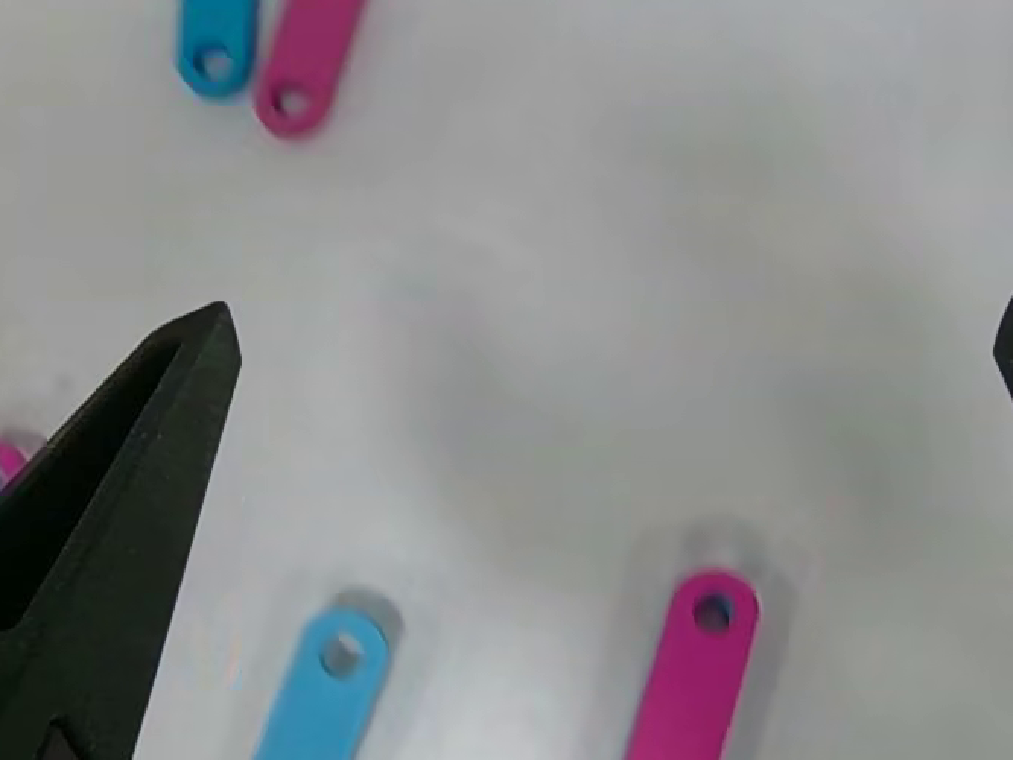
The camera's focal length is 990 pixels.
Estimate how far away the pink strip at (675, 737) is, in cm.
21.5
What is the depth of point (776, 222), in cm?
24.3
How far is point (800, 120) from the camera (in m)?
0.247
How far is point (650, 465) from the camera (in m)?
0.235
